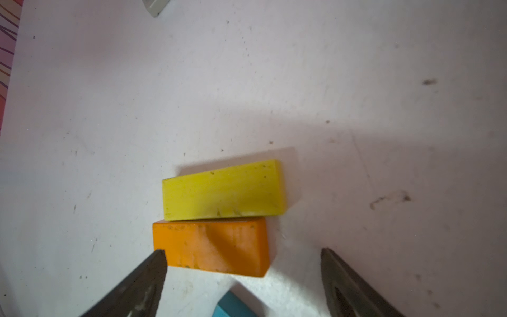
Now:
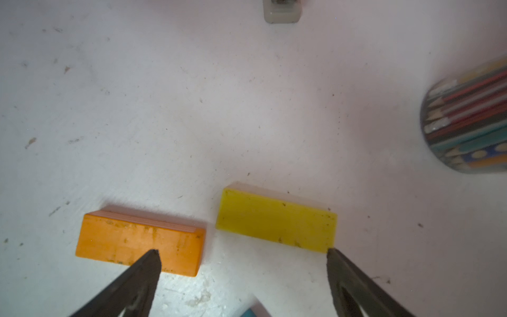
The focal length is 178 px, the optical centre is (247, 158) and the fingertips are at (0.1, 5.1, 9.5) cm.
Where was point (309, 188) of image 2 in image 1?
[241, 133]
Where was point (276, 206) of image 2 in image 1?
[206, 179]
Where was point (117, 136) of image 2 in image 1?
[105, 179]
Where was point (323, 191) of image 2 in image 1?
[257, 126]
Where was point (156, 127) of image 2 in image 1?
[120, 157]
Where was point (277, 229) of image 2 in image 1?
[213, 203]
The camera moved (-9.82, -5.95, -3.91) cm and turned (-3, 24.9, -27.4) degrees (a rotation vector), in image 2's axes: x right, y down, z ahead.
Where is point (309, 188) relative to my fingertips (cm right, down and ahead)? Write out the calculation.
Same point in image 1: (241, 133)
Lens distortion: small
Without the rotation = (241, 133) rotated by (3, -24.9, 27.4) degrees = (177, 101)
Shift in x = 177 - 309 = -132 px
Pixels from centre = 177 - 247 = -70 px
Depth = (focal length * move right - pixels from centre * move ahead) / shift = (178 * (-9.82) - (-70) * (-3.91)) / (-132) = (-1747.96 - 273.7) / (-132) = -2021.66 / (-132) = 15.3 cm
Right of the camera: about 5.3 cm
Down from the camera: about 2.4 cm
From the fingertips = (right, down, depth) - fingertips = (5.3, 2.4, 15.3) - (0.1, 5.1, 9.5) = (5.2, -2.7, 5.8) cm
Between the fingers? no
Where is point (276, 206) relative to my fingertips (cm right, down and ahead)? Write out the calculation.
Same point in image 1: (206, 179)
Lens distortion: small
Without the rotation = (206, 179) rotated by (3, -24.9, 27.4) degrees = (108, 126)
Shift in x = 108 - 276 = -168 px
Pixels from centre = 108 - 247 = -139 px
Depth = (focal length * move right - pixels from centre * move ahead) / shift = (178 * (-9.82) - (-139) * (-3.91)) / (-168) = (-1747.96 - 543.49) / (-168) = -2291.45 / (-168) = 13.6 cm
Right of the camera: about 2.2 cm
Down from the camera: about 3.5 cm
From the fingertips = (right, down, depth) - fingertips = (2.2, 3.5, 13.6) - (0.1, 5.1, 9.5) = (2.1, -1.6, 4.1) cm
Between the fingers? no
